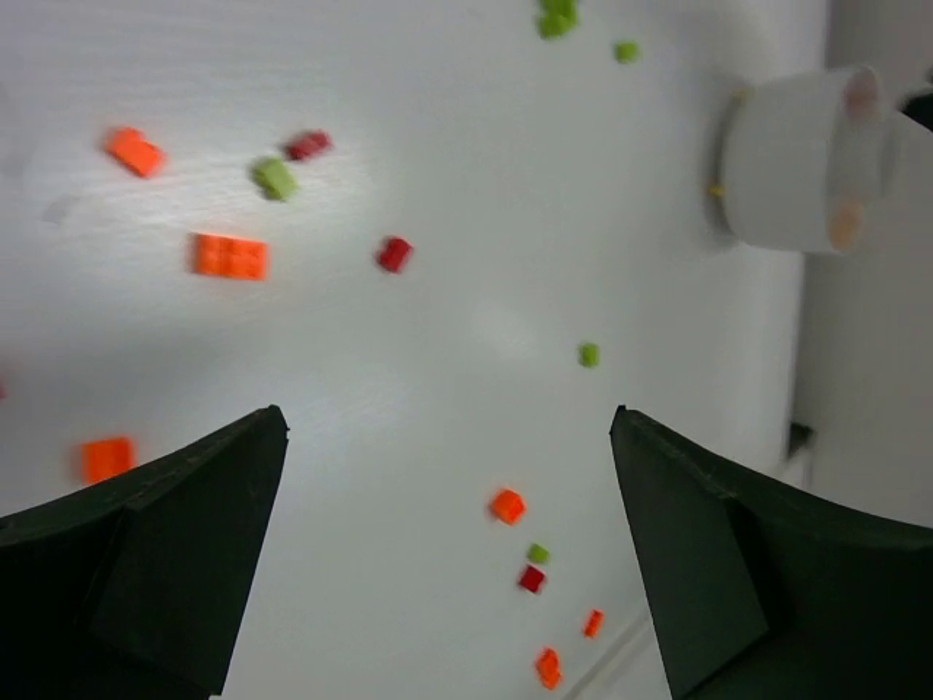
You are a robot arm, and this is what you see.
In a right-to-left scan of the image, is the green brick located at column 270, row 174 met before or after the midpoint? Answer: After.
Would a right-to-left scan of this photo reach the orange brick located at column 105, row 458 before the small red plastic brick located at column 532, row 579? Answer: No.
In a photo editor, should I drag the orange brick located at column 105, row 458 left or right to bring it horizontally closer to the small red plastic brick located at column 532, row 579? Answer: Right.
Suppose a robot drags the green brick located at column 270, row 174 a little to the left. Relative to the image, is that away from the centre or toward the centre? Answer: Away from the centre.
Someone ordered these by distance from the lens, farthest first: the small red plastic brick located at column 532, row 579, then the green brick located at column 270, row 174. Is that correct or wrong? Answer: Correct.
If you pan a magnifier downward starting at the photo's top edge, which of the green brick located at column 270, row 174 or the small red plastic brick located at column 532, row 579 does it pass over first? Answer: The green brick.
